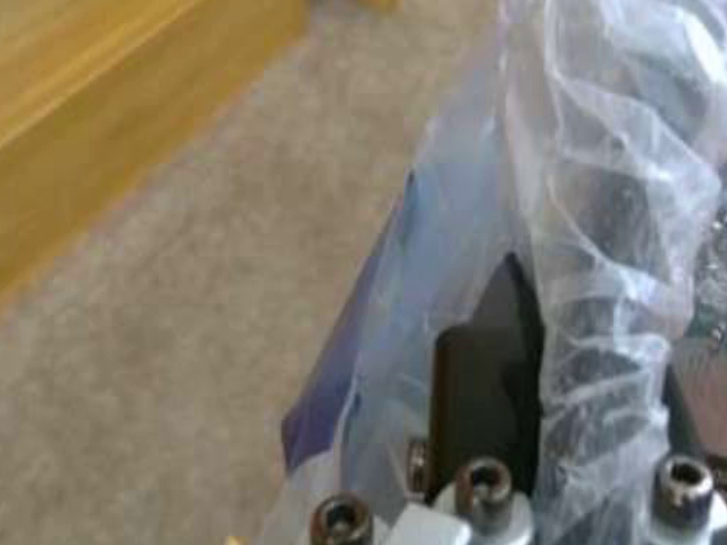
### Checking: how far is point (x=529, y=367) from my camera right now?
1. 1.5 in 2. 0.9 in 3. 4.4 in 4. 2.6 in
3. 4.4 in

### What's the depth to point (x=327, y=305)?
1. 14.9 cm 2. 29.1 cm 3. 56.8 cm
3. 56.8 cm

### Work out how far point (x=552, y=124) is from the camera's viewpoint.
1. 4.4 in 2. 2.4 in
1. 4.4 in

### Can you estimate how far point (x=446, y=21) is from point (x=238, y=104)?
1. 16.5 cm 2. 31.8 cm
2. 31.8 cm

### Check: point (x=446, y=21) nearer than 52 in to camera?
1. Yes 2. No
1. Yes

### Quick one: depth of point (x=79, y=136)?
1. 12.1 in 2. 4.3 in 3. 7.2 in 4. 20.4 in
4. 20.4 in

